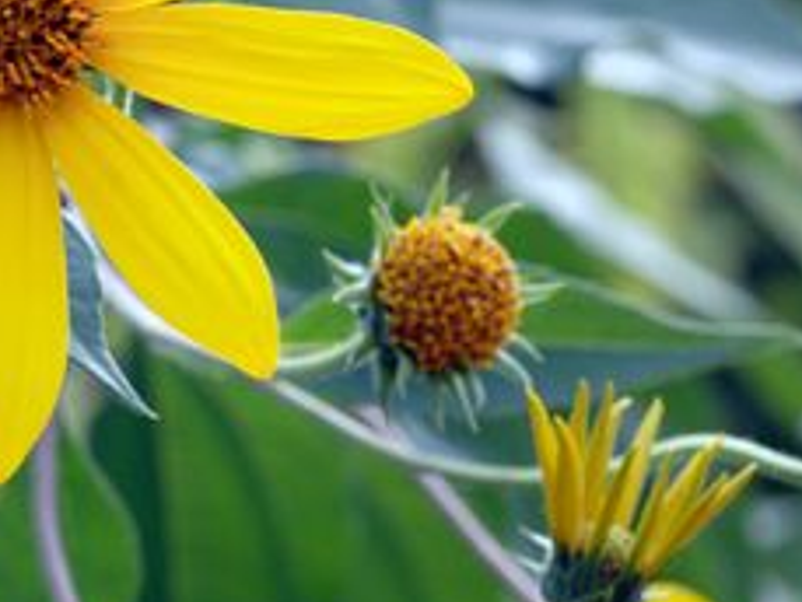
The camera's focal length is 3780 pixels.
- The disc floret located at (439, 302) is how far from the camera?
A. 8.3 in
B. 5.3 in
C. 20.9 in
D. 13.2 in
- D
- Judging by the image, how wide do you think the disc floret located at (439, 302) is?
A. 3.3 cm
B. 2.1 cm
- B
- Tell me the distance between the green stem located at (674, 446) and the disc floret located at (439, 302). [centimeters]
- 2.4 cm
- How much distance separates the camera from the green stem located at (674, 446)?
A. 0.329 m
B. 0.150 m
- A
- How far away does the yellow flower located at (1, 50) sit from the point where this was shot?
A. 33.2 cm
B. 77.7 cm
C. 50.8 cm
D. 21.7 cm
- A
